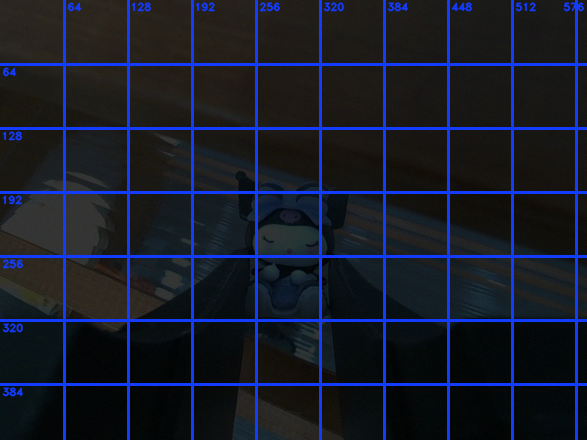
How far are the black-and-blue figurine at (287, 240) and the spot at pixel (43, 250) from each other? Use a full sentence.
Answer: In the real scene, the black-and-blue figurine at (287, 240) and the spot at pixel (43, 250) are separated by 12.5 cm, point to point.
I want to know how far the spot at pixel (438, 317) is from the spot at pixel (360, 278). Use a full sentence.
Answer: The distance of the spot at pixel (438, 317) from the spot at pixel (360, 278) is about 20.5 cm.
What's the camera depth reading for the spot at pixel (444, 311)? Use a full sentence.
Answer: The distance from the camera to the spot at pixel (444, 311) is 28.5 cm.
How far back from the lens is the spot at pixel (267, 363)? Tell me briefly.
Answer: The spot at pixel (267, 363) sits 14.4 cm from the camera.
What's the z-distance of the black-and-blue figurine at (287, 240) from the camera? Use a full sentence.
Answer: The z-distance from the camera to the black-and-blue figurine at (287, 240) is 13.3 cm.
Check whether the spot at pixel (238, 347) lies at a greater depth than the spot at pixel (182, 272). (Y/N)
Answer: N
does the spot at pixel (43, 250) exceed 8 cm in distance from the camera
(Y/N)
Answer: Y
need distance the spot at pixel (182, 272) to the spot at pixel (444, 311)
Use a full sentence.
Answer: distance from the spot at pixel (182, 272) to the spot at pixel (444, 311) is roughly 22.5 cm
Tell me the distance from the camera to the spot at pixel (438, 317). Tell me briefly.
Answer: The depth of the spot at pixel (438, 317) is 28.4 cm.
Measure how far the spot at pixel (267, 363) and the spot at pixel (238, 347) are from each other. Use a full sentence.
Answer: The distance from the spot at pixel (267, 363) to the spot at pixel (238, 347) is 3.7 cm.
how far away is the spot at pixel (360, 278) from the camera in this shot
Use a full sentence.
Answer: The picture puts the spot at pixel (360, 278) at a depth of 11.1 cm.
